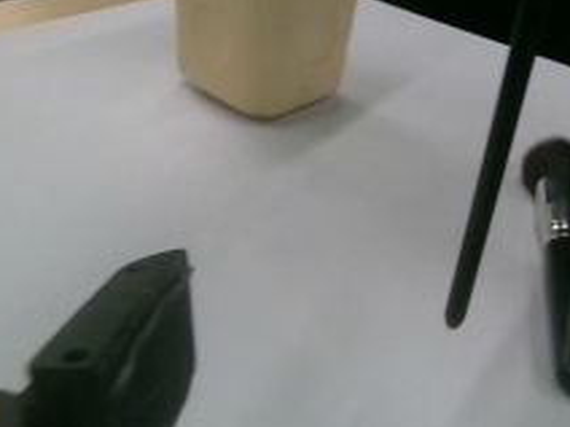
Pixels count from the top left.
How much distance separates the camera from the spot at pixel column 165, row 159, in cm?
29.7
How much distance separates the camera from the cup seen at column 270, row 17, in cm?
29.7
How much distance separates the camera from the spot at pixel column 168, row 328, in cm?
8.4
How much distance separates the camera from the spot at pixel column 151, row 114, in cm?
33.1
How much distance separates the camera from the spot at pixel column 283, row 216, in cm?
26.9
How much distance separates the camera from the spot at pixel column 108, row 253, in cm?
23.8
